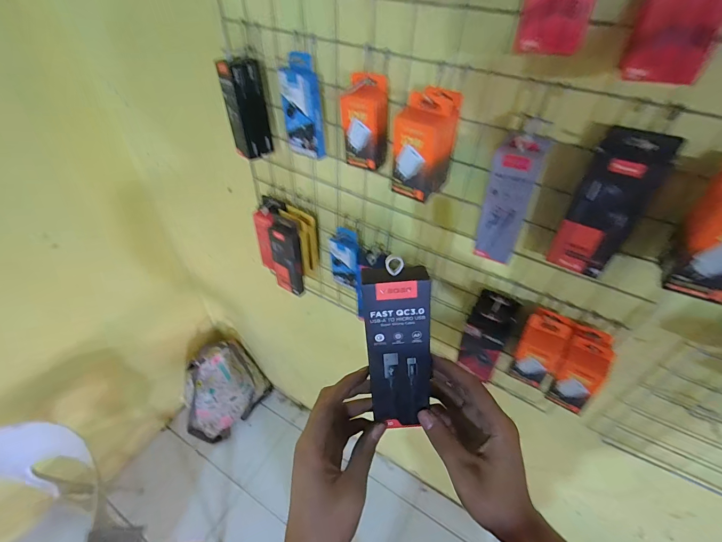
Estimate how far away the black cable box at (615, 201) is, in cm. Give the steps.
Edges: (647, 130), (574, 272)
Actual size ≈ 19.4 cm
Size in the image = sqrt((647 - 574)^2 + (272 - 130)^2) = 160 px
Focal length ≈ 340 px
Depth = focal length * actual size / size in the image = 340 * 19.4 / 160 = 41.2 cm
